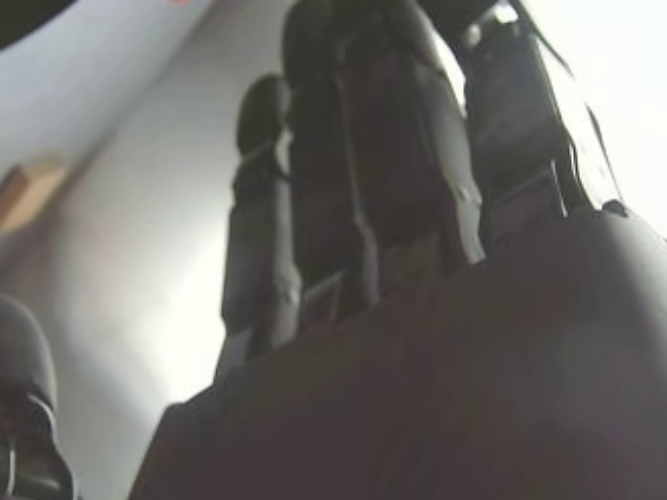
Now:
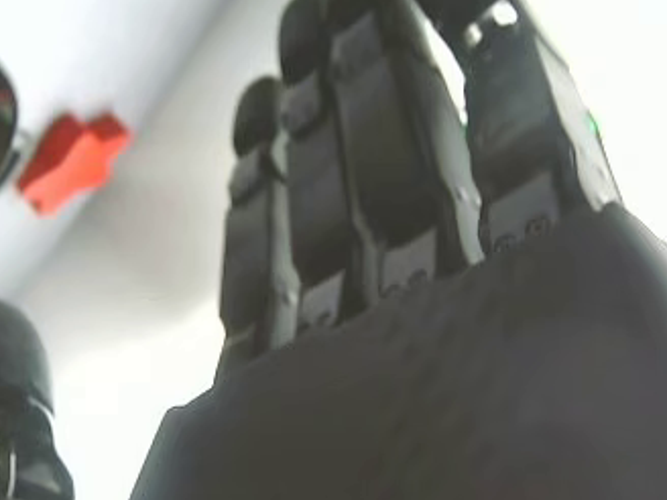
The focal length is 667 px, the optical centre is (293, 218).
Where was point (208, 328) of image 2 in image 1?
hidden
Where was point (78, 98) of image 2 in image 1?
out of view
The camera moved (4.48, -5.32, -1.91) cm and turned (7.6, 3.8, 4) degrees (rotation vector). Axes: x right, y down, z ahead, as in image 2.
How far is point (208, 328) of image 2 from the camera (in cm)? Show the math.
Same point in image 1: hidden, so can't triangulate
Depth by eye: about 42.3 cm
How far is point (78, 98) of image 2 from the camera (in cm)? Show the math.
Same point in image 1: out of view, so can't triangulate
Depth by eye: about 29.9 cm
